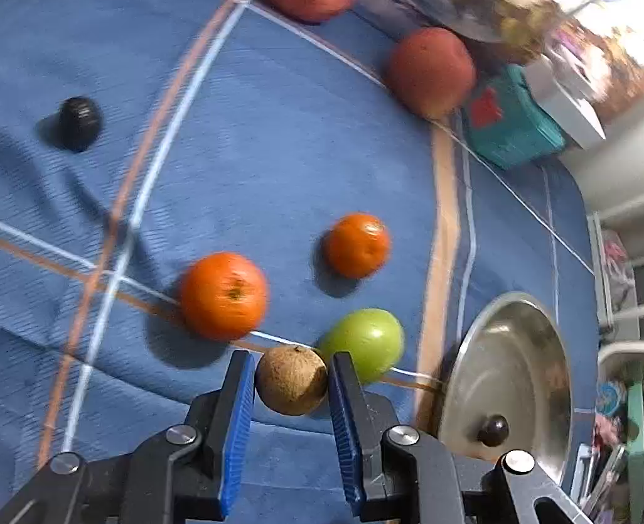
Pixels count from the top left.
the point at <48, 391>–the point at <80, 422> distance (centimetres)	2.0
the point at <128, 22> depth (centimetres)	18.4
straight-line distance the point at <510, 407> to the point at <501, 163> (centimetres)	25.0
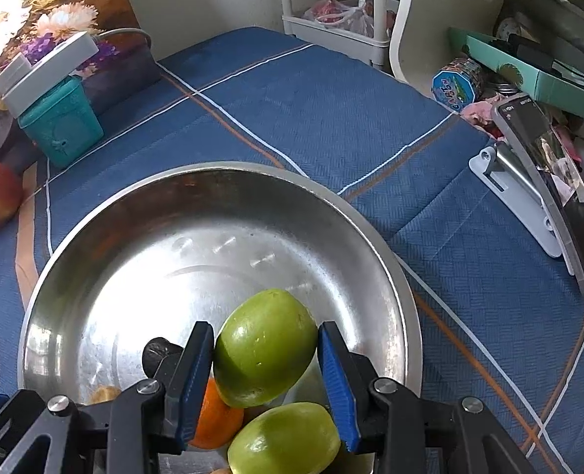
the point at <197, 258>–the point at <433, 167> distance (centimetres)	19.6
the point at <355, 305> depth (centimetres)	15.9
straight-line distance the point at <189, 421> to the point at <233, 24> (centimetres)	55.9
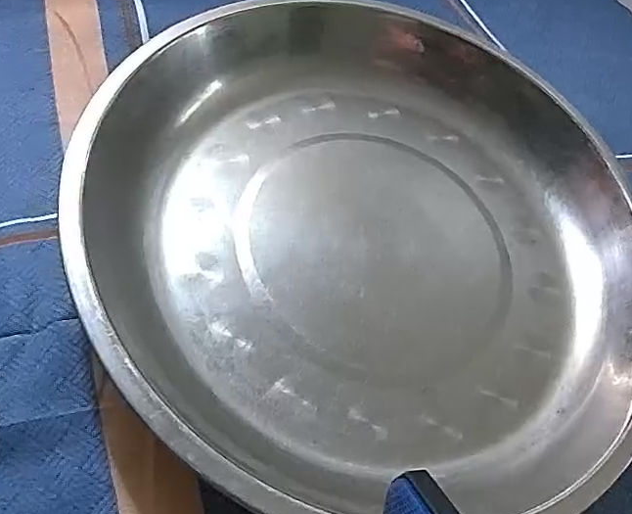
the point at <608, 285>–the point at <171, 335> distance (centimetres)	17.9
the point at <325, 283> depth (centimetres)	22.1
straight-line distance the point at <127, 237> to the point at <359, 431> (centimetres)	10.3
